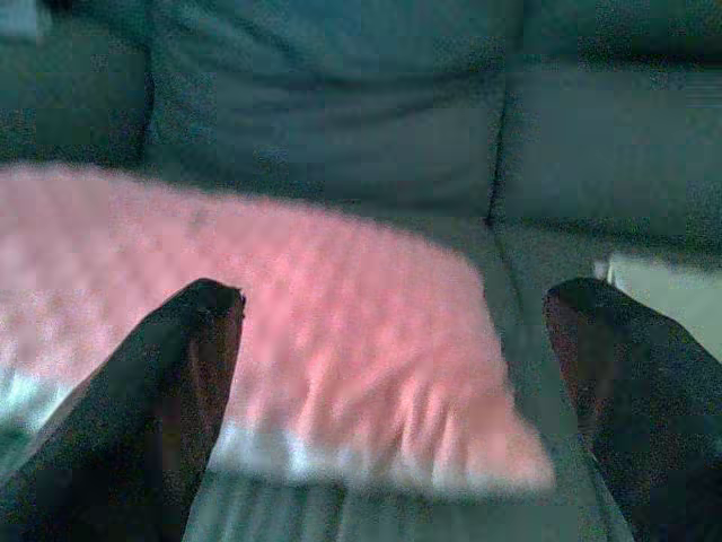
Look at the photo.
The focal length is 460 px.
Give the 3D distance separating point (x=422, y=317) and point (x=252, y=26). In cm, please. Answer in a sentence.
They're about 46.8 centimeters apart.

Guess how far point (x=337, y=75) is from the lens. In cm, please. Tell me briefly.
Approximately 55.6 centimeters.

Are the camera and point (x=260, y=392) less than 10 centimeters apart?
no

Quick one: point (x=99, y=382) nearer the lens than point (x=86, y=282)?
yes

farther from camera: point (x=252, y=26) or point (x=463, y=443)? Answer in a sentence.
That's point (x=252, y=26).

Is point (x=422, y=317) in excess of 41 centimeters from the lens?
no

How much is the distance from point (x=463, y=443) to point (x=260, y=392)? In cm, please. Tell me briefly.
Looks like 9.5 centimeters.

